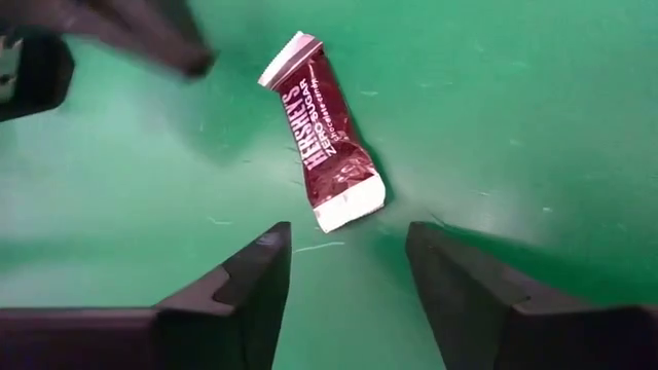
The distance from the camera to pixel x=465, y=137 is 0.11 m.
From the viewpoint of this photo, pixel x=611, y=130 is 0.09 m away.
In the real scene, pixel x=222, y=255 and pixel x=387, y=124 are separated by 0.11 m, point to point.
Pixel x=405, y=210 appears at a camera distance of 0.12 m.
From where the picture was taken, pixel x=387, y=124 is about 0.13 m away.
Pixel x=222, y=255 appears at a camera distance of 0.17 m.
